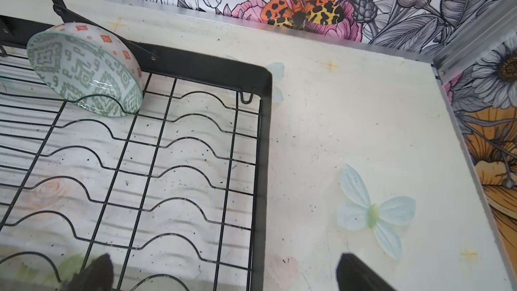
From the camera's view, does the gripper sit left or right of the dish rack at (41, 184)?
right
Using the wrist camera's axes, express the position of the dish rack at (41, 184) relative to the bowl at (84, 62) as left/right, up/down and forward/back distances. No need to be exact.
3 cm left, then 14 cm down, then 3 cm back
